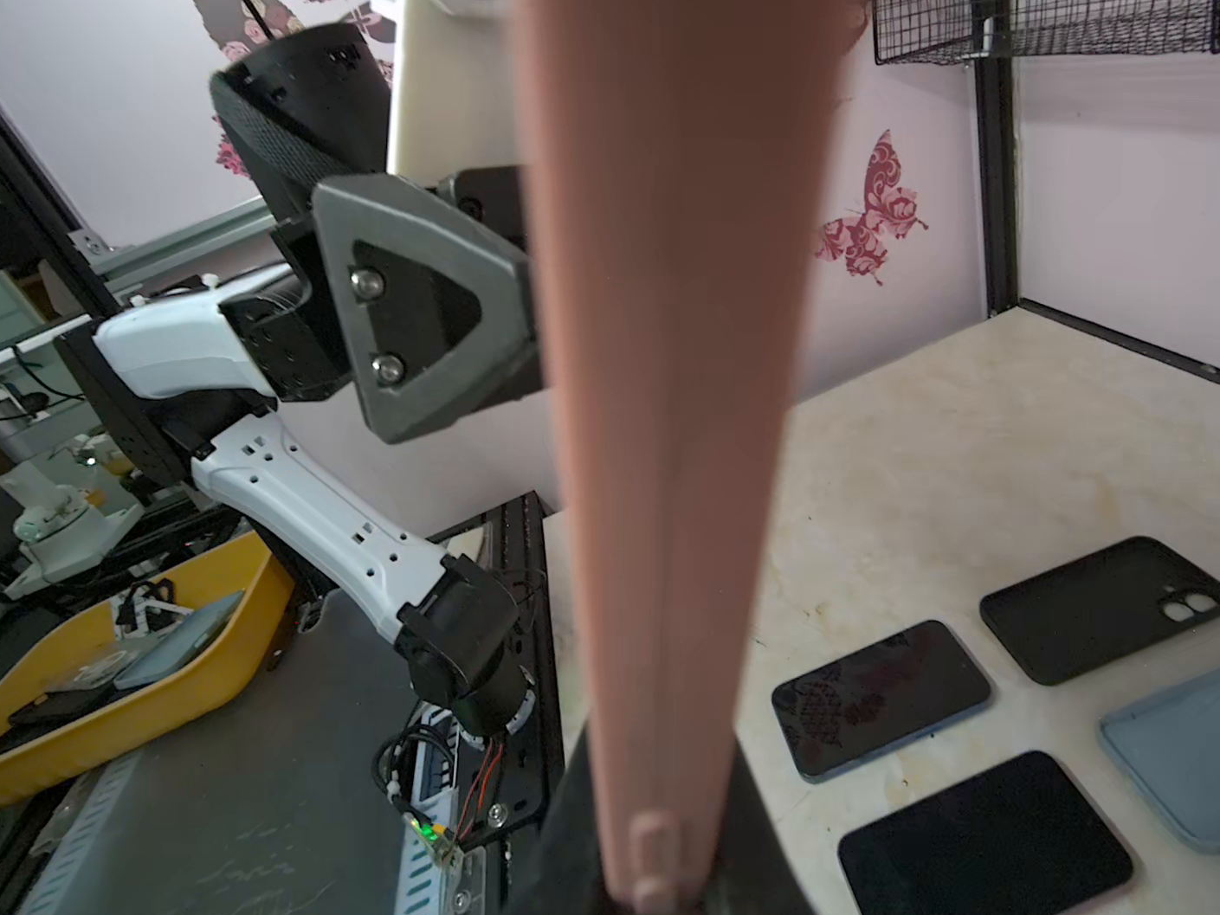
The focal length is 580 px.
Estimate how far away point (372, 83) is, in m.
0.231
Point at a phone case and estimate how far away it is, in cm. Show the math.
Pixel: (1092, 611)
Edge pixels: (1004, 646), (1199, 568)
Apparent span = sqrt((1199 - 1004)**2 + (646 - 568)**2) = 210 px
Physical span ~ 15.4 cm
Distance from the camera = focal length * physical span / apparent span = 580 * 15.4 / 210 = 42.5 cm
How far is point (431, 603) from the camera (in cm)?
44.3
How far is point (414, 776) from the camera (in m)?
0.502
